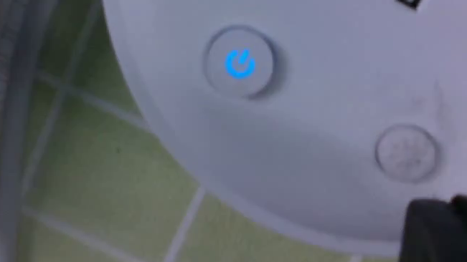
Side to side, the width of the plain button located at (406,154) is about 1.4cm.
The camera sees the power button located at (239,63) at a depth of 14.3cm.
